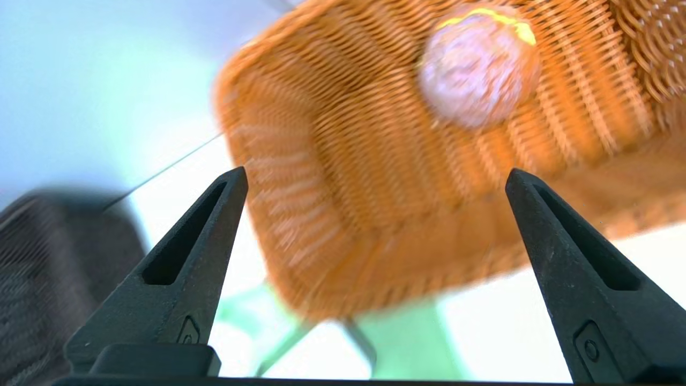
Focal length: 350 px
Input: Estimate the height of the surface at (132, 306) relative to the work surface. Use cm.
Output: 24.3
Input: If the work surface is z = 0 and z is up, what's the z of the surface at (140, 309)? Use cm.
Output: 24.2
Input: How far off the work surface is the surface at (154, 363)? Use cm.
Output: 24.9
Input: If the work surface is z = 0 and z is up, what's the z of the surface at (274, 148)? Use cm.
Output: 6.0
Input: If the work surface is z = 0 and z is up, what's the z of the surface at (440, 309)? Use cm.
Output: 0.0
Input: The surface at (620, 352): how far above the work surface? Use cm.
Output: 20.4
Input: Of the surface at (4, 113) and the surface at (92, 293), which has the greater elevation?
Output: surface at (4, 113)
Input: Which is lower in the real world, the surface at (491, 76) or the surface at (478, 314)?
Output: surface at (478, 314)
